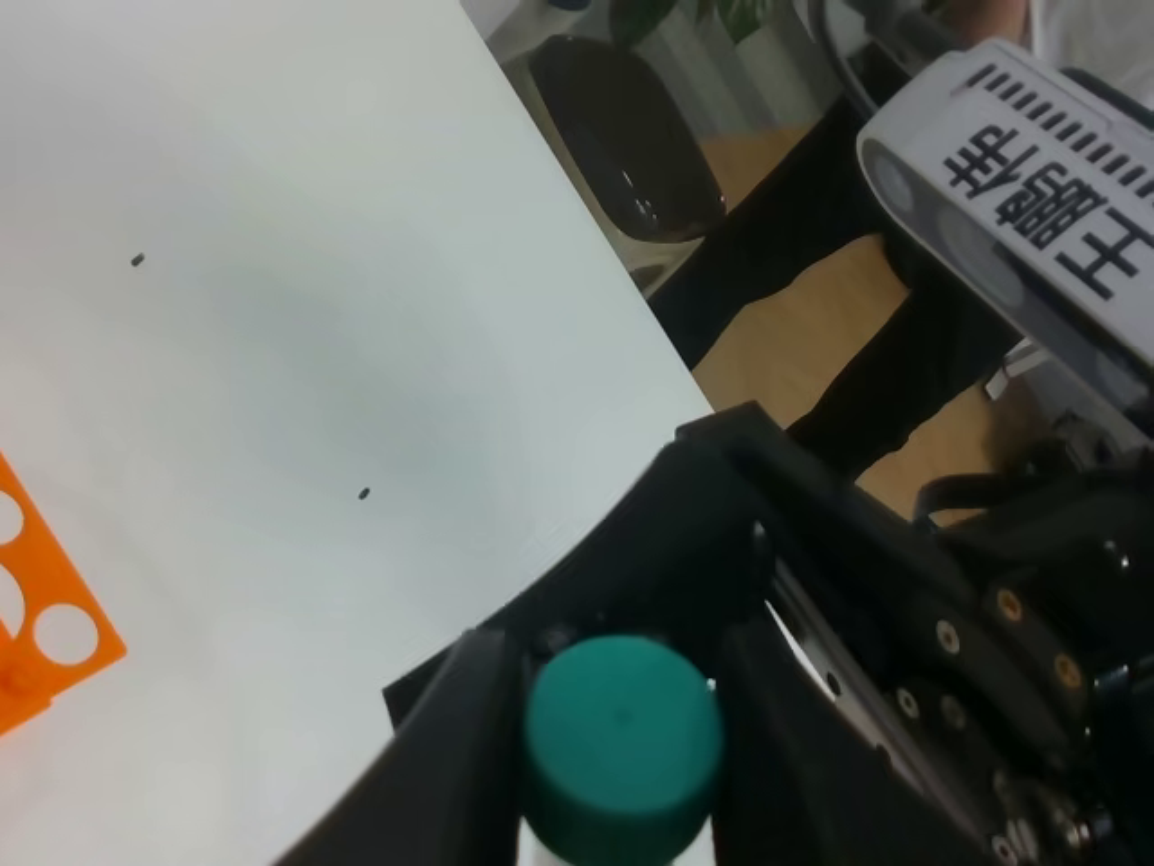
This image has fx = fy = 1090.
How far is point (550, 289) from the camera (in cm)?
55.2
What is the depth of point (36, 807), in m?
0.303
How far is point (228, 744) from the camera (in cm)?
34.6
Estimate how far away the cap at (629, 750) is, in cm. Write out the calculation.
Physical size ≈ 1.8 cm
Edge pixels: (525, 750), (722, 750)
Size in pixels = 722 - 525 = 197 px
Distance = focal length × physical size / size in pixels = 1090 × 1.8 / 197 = 10.0 cm
